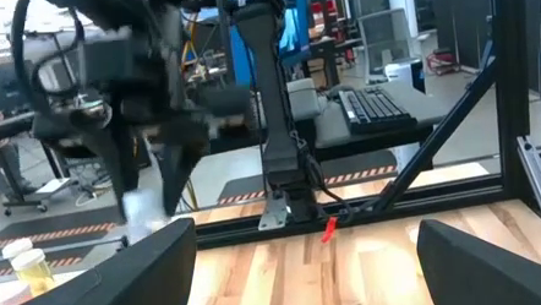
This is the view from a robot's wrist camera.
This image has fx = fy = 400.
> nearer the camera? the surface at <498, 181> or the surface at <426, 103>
the surface at <498, 181>
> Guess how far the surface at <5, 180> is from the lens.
about 388.3 centimeters
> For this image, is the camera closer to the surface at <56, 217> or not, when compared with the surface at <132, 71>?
no
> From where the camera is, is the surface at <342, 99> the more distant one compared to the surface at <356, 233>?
yes
